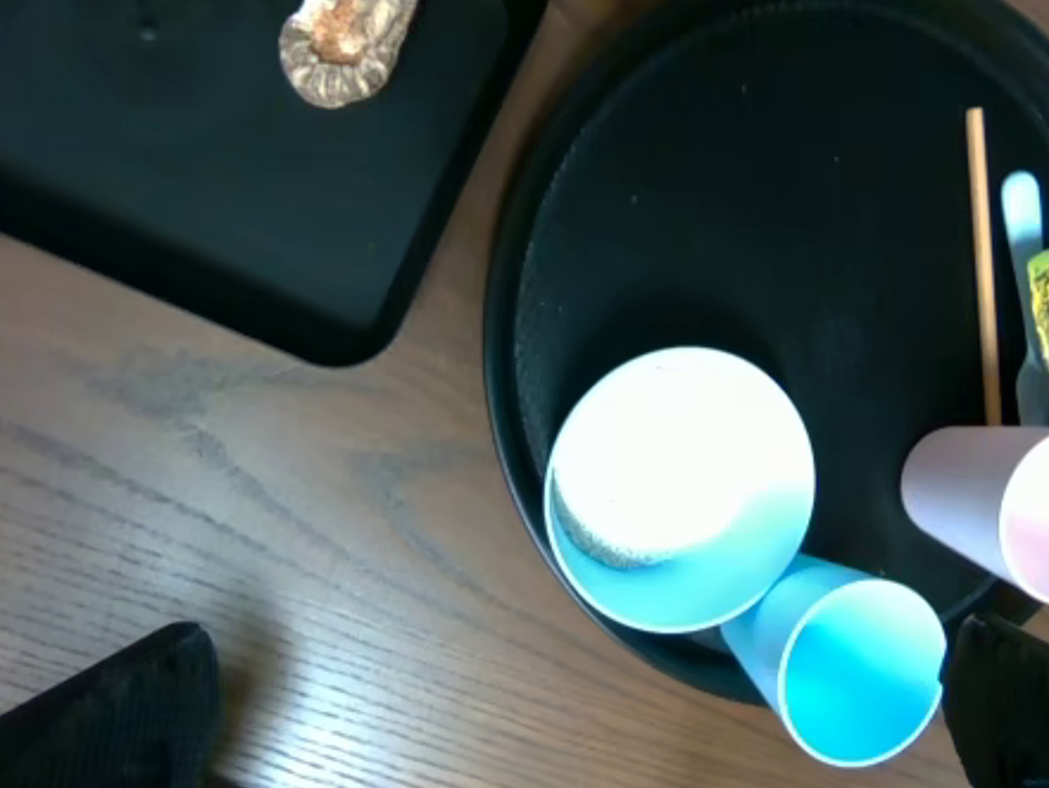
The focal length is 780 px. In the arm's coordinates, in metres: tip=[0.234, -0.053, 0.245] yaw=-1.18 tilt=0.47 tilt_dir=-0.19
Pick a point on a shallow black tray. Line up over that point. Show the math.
Shallow black tray: pixel (105, 196)
Going straight down, the gripper lands at: (422, 424)
Offset right in the image ≈ -0.123 m
Offset up in the image ≈ 0.092 m
Image right, in the arm's axes = (cos(yaw), sin(yaw)) = (cos(-1.18), sin(-1.18)) = (0.381, -0.925)
Image up, in the arm's axes = (-sin(yaw), cos(yaw)) = (0.925, 0.381)
Move = offset right × image right + offset up × image up = -0.123 × (0.381, -0.925) + 0.092 × (0.925, 0.381) = (0.038, 0.149) m
Goal = tip + move = (0.234, -0.053) + (0.038, 0.149) = (0.272, 0.096) m
Length of the move = √(0.038² + 0.149²) = 0.154 m
Lined up to begin with (within 0.02 m)? 0.154 ≥ 0.02, so no
